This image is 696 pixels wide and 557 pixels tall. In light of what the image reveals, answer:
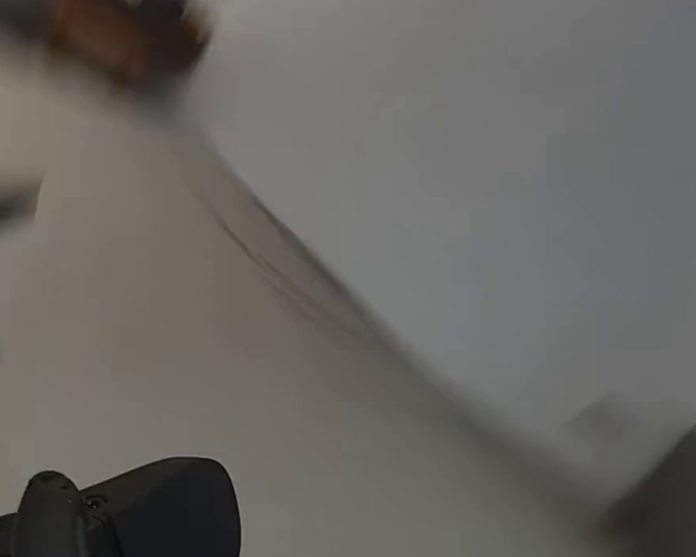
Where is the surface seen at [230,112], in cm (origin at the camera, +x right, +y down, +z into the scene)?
(-46.7, -59.8, 161.9)

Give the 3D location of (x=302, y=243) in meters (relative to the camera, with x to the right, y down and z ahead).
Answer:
(-0.158, -0.115, 1.553)

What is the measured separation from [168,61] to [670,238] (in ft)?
6.322

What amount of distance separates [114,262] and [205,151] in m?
0.962

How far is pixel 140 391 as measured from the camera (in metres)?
0.627

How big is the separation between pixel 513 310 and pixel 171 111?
4.968 feet

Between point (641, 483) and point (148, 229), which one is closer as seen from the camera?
point (148, 229)

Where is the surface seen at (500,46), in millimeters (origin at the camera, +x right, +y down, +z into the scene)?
(453, -755, 1276)

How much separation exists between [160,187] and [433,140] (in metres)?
0.835

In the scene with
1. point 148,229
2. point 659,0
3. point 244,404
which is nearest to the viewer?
point 244,404

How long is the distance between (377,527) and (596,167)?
1182 mm

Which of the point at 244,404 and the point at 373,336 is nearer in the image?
the point at 244,404

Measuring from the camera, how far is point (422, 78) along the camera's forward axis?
1370mm

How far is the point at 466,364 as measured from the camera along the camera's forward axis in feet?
4.666

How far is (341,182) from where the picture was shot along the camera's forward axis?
1.496 m

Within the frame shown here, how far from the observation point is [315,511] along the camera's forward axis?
61.5cm

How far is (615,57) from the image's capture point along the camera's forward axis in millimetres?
1152

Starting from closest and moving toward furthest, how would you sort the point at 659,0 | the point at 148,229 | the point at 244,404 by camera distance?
the point at 244,404
the point at 148,229
the point at 659,0

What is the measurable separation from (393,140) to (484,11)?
1.753 ft

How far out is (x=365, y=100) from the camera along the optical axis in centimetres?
144.1

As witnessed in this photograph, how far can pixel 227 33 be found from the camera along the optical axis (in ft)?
5.249

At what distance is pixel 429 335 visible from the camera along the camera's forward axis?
1452 mm

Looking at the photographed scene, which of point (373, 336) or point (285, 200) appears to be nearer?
point (373, 336)
